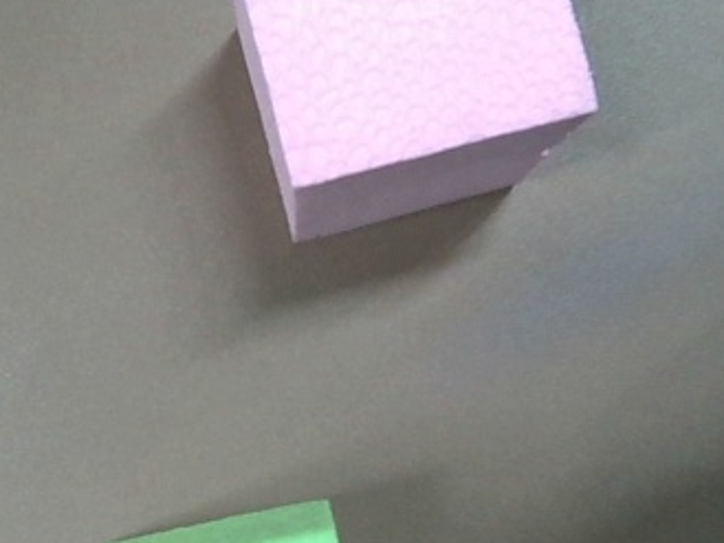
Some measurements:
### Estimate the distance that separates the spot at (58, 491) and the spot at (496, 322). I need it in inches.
5 inches.

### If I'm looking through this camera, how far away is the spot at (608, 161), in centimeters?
24 centimeters.

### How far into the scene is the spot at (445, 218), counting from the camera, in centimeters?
23 centimeters.

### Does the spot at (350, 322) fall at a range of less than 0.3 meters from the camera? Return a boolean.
True

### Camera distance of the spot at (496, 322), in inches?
9 inches.

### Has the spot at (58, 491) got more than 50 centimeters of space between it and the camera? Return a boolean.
False

